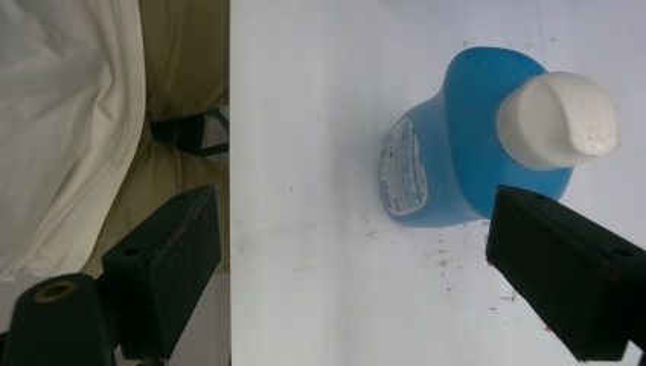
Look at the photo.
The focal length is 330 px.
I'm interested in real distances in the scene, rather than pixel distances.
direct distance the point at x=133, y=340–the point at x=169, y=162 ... 38.1 centimetres
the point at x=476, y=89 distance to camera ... 13.5 centimetres
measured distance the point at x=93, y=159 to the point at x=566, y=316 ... 39.8 centimetres
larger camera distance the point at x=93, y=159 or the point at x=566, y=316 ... The point at x=93, y=159
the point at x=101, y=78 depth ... 34.6 centimetres
